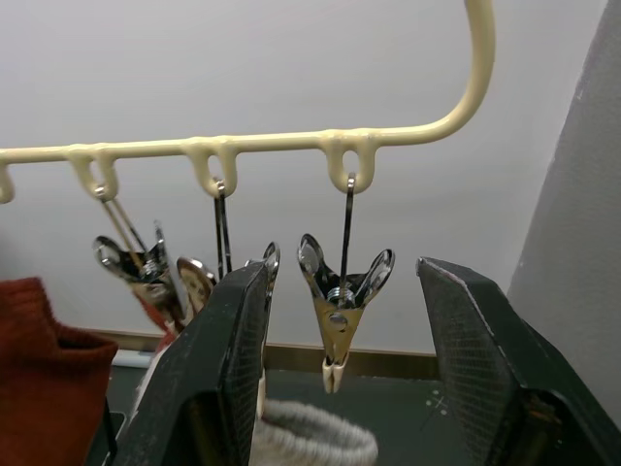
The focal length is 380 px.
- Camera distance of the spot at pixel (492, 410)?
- approximately 2.6in
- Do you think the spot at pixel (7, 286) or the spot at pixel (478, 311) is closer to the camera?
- the spot at pixel (478, 311)
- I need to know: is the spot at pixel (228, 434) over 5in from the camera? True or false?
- false
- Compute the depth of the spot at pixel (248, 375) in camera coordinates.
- approximately 3.0in
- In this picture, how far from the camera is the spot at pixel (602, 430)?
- approximately 2.2in
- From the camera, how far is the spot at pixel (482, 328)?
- approximately 2.8in
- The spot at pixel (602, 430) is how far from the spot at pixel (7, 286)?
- approximately 9.6in
